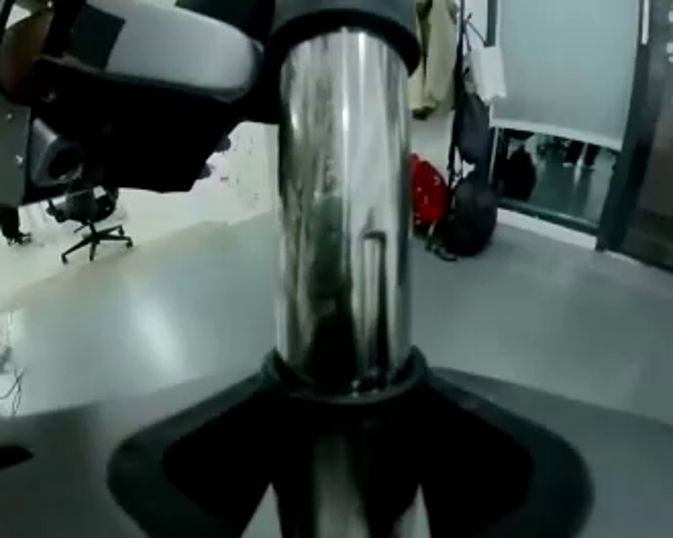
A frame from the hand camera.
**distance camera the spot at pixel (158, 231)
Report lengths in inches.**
Roughly 106.3 in

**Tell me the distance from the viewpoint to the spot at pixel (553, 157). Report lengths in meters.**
Roughly 1.706 m

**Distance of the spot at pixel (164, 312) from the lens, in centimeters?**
Roughly 145.5 cm

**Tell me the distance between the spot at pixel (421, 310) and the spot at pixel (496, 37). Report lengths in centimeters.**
Roughly 183.5 cm

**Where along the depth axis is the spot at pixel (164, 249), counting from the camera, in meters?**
Roughly 2.011 m

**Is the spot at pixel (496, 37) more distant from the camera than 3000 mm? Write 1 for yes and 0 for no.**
0

